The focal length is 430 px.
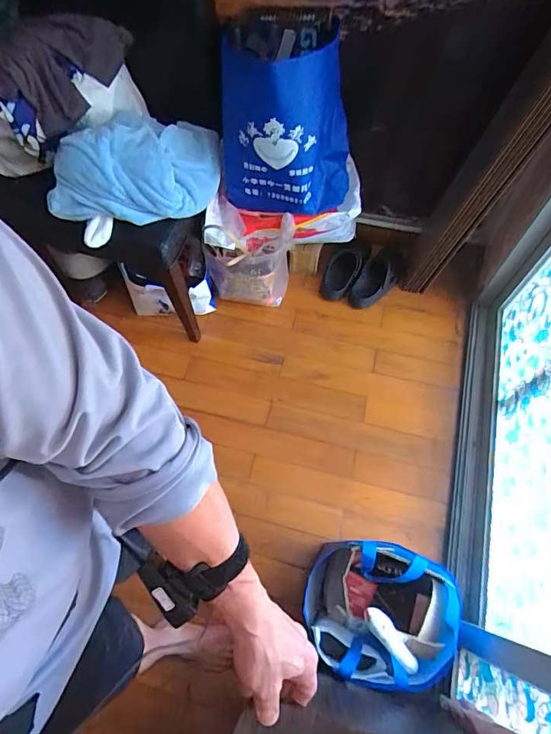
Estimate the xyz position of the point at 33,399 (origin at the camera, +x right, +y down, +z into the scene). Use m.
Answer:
(-0.139, 0.019, 0.246)

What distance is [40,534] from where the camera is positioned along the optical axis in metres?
0.32

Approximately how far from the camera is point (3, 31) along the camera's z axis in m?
1.01

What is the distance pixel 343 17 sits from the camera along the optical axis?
1.05 meters

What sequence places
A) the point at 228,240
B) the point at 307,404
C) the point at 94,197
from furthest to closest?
1. the point at 307,404
2. the point at 228,240
3. the point at 94,197

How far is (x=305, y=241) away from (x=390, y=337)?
447 mm

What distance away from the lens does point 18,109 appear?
1027mm

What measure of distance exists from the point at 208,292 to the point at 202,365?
24.8 centimetres

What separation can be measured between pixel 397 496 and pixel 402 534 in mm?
107

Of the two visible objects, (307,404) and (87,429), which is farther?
(307,404)

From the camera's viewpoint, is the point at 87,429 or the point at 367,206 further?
the point at 367,206

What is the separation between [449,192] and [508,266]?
31.1 centimetres

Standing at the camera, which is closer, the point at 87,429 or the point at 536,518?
the point at 87,429

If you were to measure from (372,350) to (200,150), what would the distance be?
822 mm

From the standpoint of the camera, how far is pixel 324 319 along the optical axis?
151.0 centimetres

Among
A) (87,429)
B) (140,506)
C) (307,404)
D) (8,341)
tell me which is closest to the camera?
(8,341)

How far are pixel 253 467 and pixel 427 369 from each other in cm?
67.4

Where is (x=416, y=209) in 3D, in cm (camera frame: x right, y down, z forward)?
(49.1, -55.1, 149.5)

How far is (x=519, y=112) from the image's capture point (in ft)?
3.59

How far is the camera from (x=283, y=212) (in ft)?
3.92

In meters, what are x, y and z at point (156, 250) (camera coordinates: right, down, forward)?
(-0.303, -0.297, 1.094)

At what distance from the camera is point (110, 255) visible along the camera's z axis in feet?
3.88

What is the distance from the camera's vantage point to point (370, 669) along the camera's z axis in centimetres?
93.3
